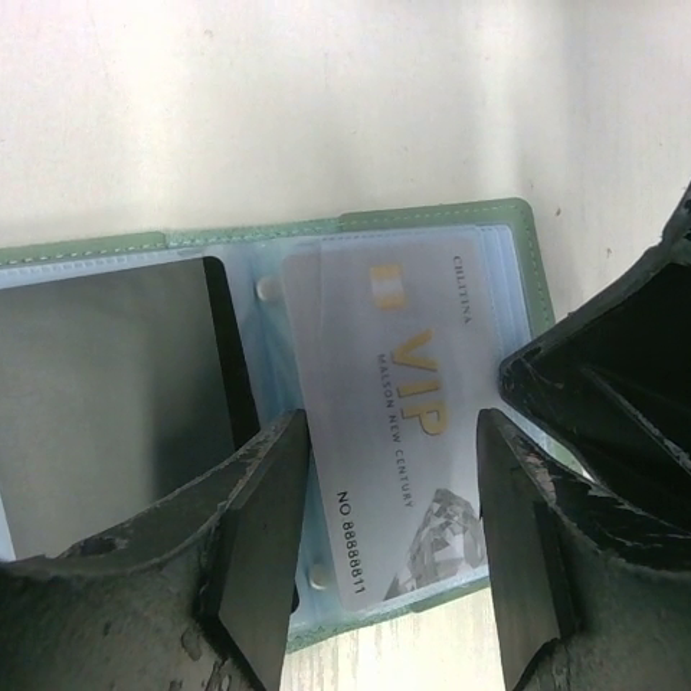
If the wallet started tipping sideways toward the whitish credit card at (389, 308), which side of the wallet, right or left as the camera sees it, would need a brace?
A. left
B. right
B.

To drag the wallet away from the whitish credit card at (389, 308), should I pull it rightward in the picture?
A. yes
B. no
B.

